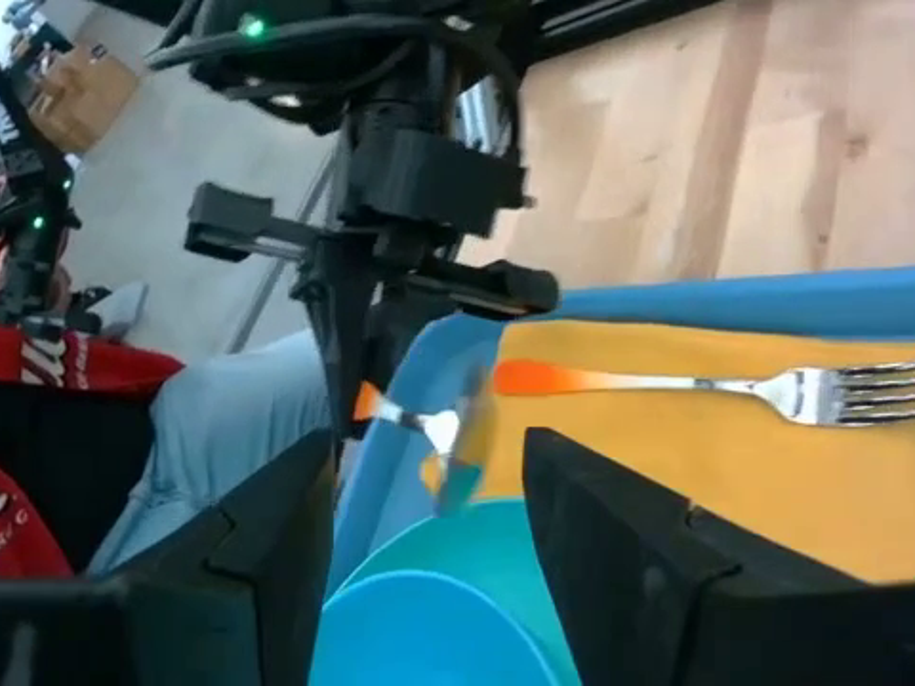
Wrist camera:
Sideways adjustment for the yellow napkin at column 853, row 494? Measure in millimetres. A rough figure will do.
right: 175 mm
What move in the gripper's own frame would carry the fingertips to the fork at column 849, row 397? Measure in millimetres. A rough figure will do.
right: 183 mm, down: 49 mm and forward: 127 mm
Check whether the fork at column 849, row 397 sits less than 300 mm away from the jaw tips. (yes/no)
yes
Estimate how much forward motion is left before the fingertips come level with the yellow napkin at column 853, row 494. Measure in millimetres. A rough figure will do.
103 mm
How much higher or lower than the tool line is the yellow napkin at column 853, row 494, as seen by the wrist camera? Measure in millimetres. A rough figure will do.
down: 79 mm
